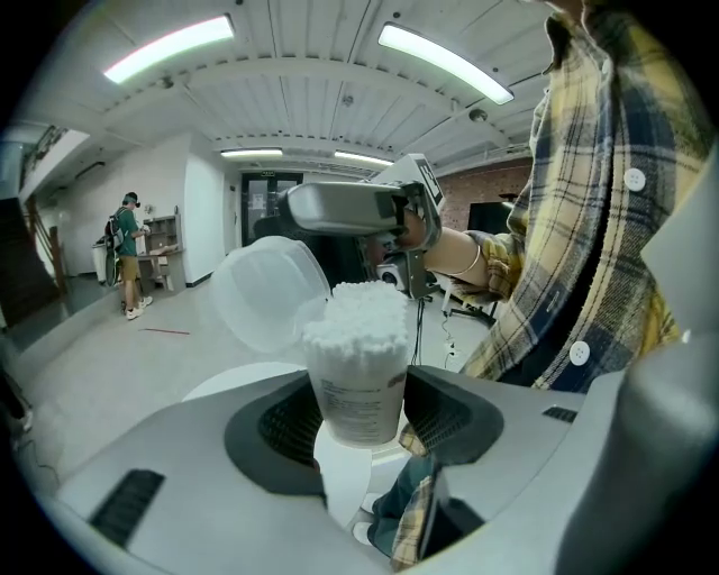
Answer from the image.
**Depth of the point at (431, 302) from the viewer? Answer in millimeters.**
2810 millimeters.

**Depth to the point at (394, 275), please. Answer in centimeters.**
Somewhere near 17.4 centimeters.

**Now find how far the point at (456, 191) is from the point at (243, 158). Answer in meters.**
Close to 4.751 meters.

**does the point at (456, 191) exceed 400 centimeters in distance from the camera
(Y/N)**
N.

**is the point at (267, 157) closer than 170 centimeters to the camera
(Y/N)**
N.

